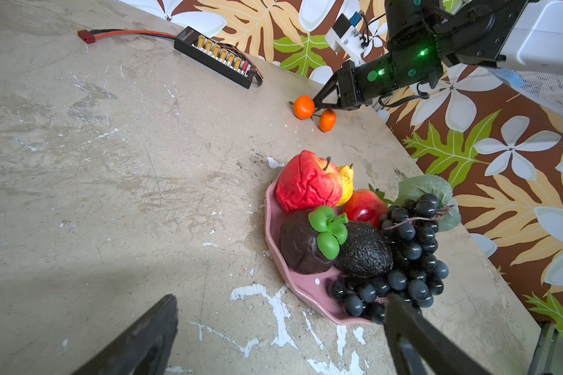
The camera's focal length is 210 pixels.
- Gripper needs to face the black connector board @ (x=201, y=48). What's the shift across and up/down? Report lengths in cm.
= 14.0 to the left, 12.4 up
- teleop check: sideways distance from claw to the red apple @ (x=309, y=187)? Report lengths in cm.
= 3.0 to the right
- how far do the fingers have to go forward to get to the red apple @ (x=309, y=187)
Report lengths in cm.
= 13.8
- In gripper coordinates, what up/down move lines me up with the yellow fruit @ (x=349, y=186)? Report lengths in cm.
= 3.8 down
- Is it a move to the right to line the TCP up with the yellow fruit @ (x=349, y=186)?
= yes
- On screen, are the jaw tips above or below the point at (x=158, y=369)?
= above
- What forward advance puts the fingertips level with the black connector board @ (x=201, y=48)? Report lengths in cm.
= 37.8
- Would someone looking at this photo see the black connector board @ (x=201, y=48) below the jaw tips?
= no
